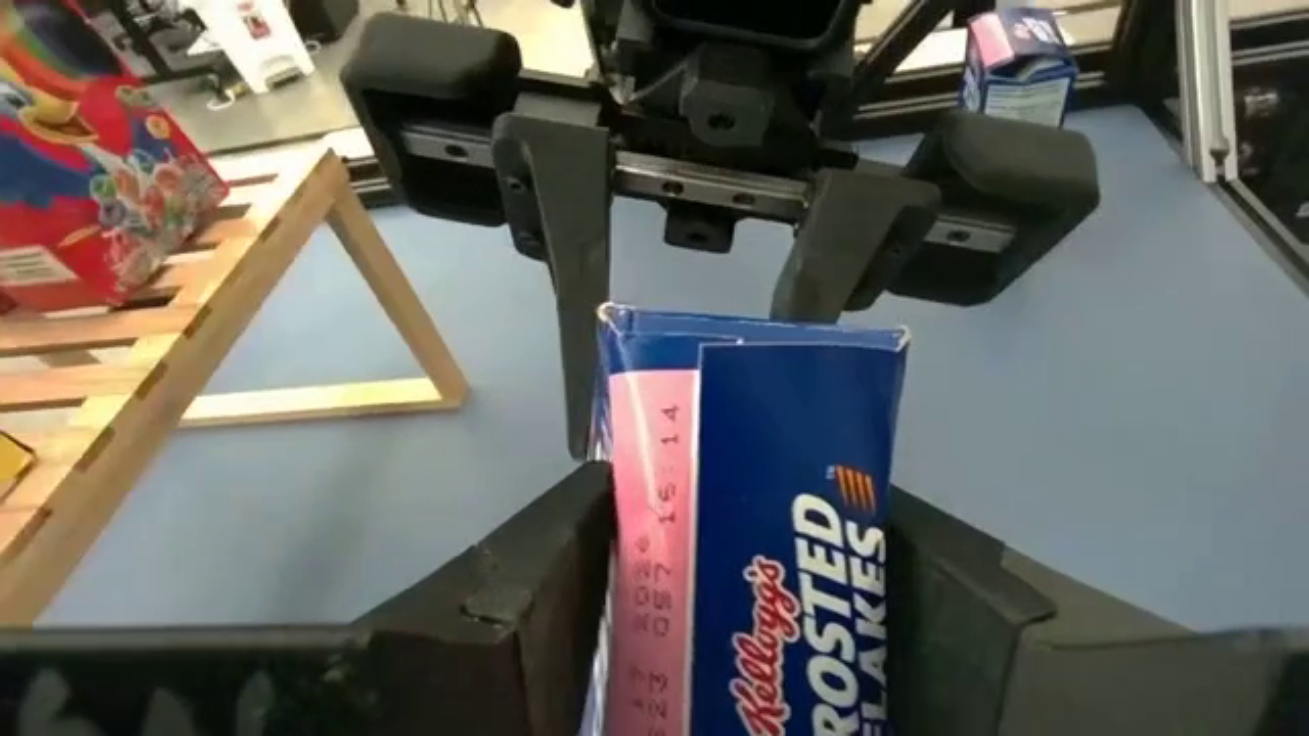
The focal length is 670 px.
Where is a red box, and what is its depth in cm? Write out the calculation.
Pixel: (111, 185)
Endpoints: (113, 54), (113, 303)
Size in pixels = 303 − 54 = 249 px
Actual size ≈ 8.9 cm
Distance = focal length × actual size / size in pixels = 670 × 8.9 / 249 = 23.9 cm
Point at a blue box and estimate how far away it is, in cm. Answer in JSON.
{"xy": [1019, 64], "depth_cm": 32.5}
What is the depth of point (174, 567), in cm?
36.7
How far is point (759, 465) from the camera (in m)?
0.079
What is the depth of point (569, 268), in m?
0.158
